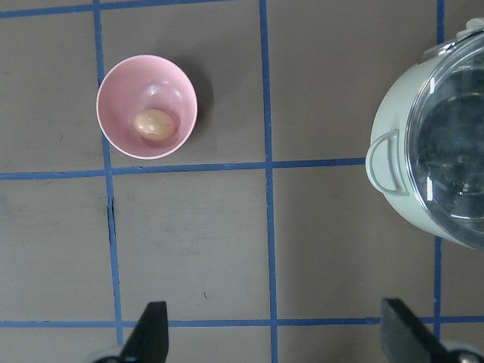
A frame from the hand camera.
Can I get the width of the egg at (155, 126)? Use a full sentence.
The physical width of the egg at (155, 126) comes out to 58 mm.
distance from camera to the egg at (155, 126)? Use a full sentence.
Along the camera's viewing axis, the egg at (155, 126) is 474 mm out.
